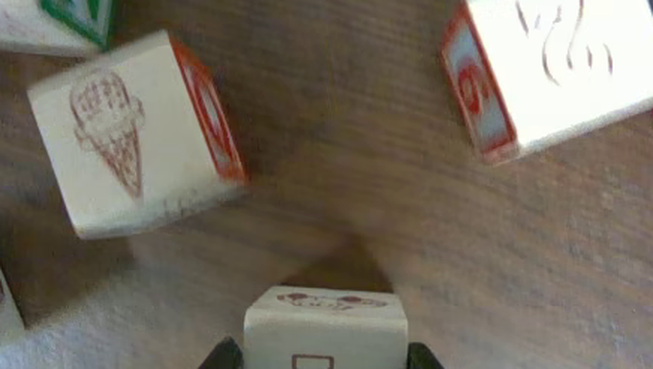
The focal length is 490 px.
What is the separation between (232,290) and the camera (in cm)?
12.0

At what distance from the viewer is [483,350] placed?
11.6cm

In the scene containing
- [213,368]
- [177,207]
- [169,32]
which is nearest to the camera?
[213,368]

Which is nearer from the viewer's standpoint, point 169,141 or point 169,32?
point 169,141

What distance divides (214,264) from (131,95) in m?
0.048

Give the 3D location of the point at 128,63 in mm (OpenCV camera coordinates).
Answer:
(-38, -23, 93)

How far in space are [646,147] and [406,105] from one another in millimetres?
58

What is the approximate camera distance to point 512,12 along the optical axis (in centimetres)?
9.0

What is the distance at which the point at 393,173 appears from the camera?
12.0 cm

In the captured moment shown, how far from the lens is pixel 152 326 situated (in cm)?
12.1

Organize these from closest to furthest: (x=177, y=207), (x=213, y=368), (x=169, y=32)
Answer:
(x=213, y=368)
(x=177, y=207)
(x=169, y=32)

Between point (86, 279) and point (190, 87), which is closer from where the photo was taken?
point (190, 87)

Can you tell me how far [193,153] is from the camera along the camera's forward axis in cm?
9.1

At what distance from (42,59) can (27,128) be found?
0.019m

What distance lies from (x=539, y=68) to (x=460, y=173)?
0.117ft

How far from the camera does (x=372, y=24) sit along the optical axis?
122mm

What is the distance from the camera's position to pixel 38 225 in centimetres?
12.4

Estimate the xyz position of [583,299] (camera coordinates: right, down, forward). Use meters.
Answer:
(0.061, 0.027, 0.116)

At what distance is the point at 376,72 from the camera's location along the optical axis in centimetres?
12.2

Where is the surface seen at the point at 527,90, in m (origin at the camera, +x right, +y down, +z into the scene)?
(0.037, -0.017, 0.089)

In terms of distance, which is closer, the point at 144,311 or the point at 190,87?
the point at 190,87

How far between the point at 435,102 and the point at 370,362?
6.7 centimetres
